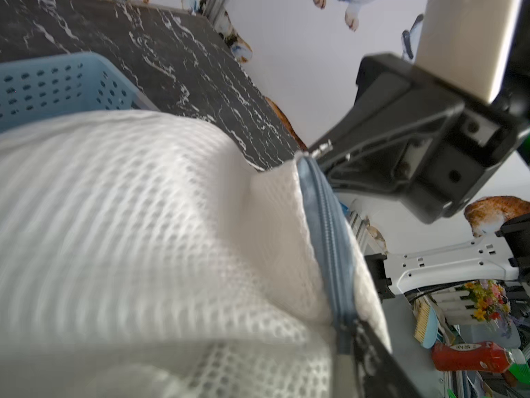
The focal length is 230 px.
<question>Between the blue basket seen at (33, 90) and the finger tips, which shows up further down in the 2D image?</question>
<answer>The finger tips are further down in the 2D image.</answer>
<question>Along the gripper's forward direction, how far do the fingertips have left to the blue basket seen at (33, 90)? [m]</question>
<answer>Counting only the direction the gripper points, the blue basket seen at (33, 90) is ahead of the jaw tips by 0.239 m.</answer>
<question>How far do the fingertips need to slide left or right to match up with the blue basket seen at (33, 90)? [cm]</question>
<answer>The left-right offset of the blue basket seen at (33, 90) with respect to the end effector is 31.5 cm to the left.</answer>
